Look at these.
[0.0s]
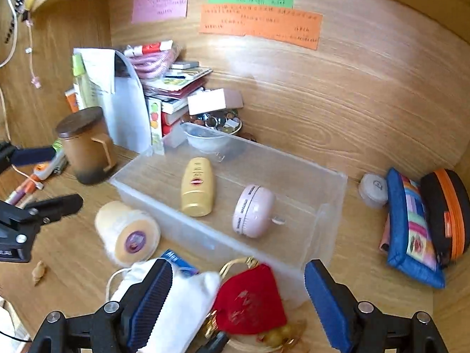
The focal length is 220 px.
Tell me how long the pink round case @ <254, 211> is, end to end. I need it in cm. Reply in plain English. close to 6 cm
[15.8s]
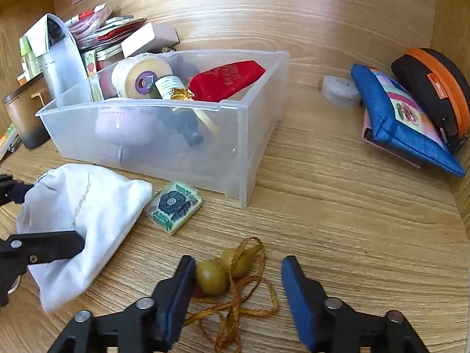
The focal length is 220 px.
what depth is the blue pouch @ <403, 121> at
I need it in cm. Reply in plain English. The depth is 15 cm.
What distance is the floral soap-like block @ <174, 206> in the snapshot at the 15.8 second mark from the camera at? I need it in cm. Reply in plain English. 14 cm or so.
